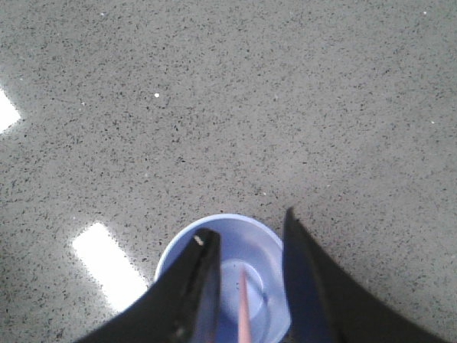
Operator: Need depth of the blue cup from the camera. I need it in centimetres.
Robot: 24.9
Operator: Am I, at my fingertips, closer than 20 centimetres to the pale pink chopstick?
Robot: yes
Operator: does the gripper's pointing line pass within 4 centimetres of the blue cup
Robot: no
